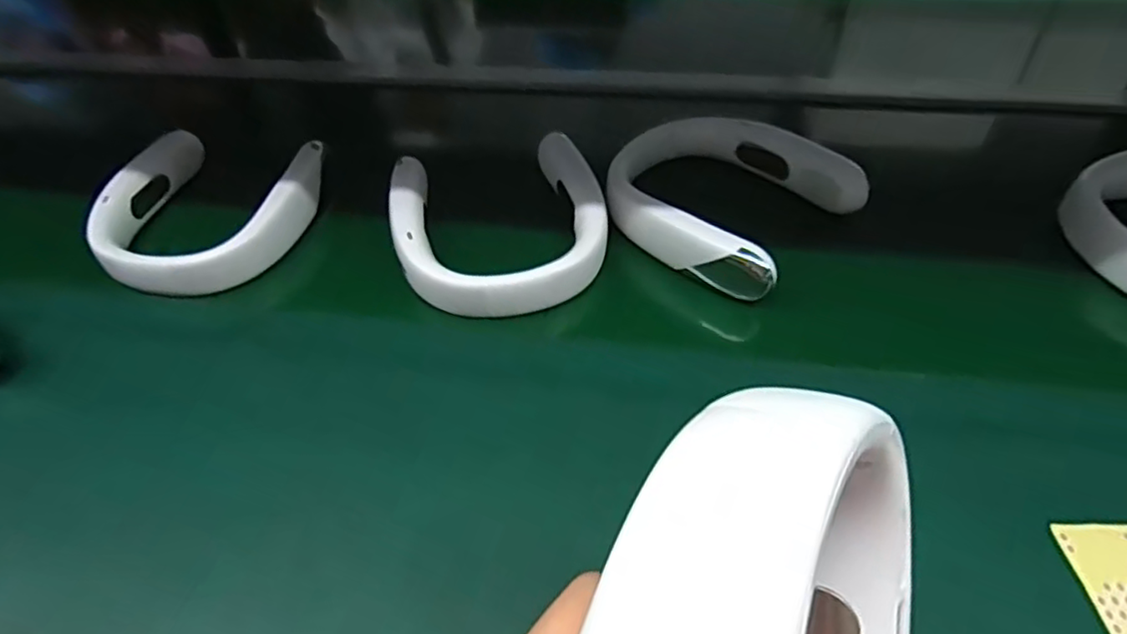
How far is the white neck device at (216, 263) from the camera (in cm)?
61.6
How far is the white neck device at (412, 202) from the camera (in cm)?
58.1
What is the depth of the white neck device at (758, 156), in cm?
59.3
